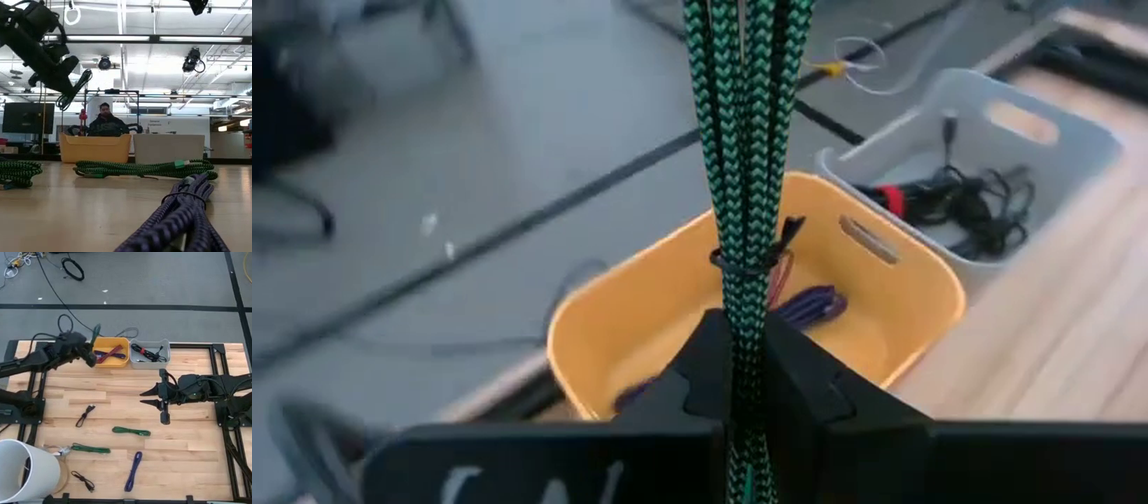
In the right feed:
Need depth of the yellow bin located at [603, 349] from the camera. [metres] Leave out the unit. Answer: 0.28
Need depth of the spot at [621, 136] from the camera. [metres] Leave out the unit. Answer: 1.87
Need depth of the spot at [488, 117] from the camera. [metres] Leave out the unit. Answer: 1.96
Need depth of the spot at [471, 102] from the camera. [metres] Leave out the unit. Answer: 2.03
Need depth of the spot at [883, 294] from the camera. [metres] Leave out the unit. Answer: 0.30
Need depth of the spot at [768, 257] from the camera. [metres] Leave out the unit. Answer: 0.09
